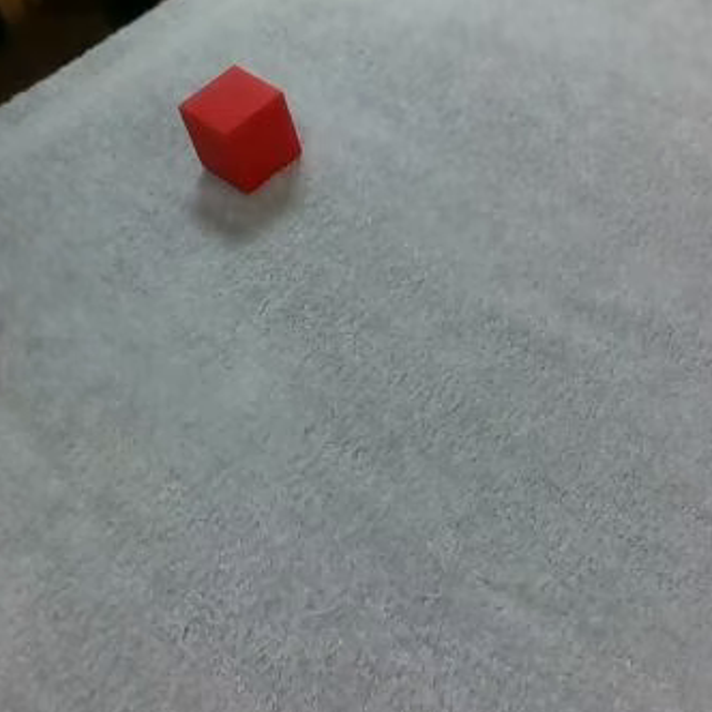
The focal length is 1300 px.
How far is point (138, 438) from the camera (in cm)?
57.9
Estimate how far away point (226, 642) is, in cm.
50.3
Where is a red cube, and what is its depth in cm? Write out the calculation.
Position in the image: (236, 119)
Edge pixels: (210, 84), (276, 172)
Apparent span = √((276 − 210)² + (172 − 84)²) = 110 px
Physical span ≈ 5.3 cm
Depth = focal length × physical span / apparent span = 1300 × 5.3 / 110 = 62.6 cm
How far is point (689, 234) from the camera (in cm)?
58.8
